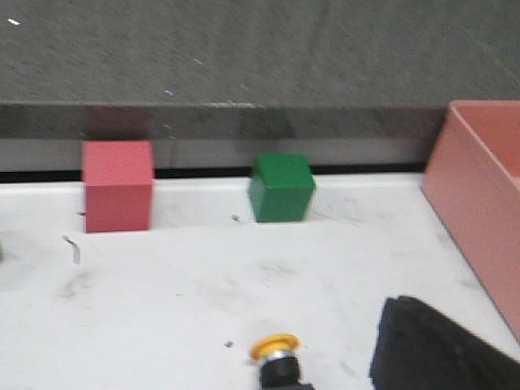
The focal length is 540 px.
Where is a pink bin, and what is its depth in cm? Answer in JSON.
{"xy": [486, 170], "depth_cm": 47.0}
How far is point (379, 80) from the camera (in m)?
0.551
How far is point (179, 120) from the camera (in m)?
0.497
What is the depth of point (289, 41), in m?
0.594
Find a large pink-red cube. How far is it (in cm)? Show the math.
Location: (119, 172)
Endpoints: (117, 141), (117, 230)
Size in pixels = 230 − 141 = 89 px
Physical size ≈ 8.0 cm
Depth = focal length × physical size / size in pixels = 540 × 8.0 / 89 = 48.5 cm
